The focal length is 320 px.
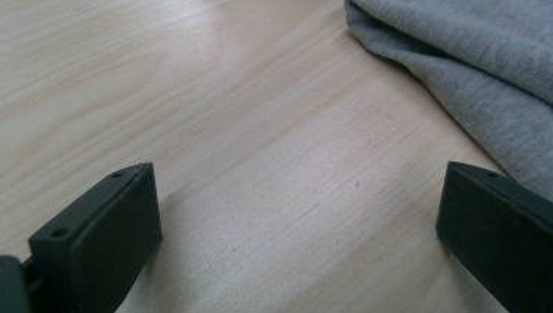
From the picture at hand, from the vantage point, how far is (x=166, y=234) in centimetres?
10.0

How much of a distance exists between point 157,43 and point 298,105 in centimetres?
6.9

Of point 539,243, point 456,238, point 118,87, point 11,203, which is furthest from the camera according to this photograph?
point 118,87

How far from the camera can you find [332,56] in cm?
13.7

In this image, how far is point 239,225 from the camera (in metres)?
0.102

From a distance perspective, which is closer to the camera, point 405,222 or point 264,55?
point 405,222

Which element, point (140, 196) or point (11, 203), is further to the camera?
point (11, 203)

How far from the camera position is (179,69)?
5.17 inches

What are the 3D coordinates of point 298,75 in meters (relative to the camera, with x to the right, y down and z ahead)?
(0.009, -0.033, 0.131)

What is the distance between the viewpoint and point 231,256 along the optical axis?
0.097 m

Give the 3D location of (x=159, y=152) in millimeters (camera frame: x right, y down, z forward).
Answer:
(-42, -2, 113)

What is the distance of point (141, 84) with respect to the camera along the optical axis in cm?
12.7

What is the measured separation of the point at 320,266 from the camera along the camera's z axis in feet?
0.317

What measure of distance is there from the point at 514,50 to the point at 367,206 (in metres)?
0.068

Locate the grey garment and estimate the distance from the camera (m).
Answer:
(486, 47), 0.107 m

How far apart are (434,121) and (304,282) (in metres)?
0.078

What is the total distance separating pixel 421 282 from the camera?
95mm
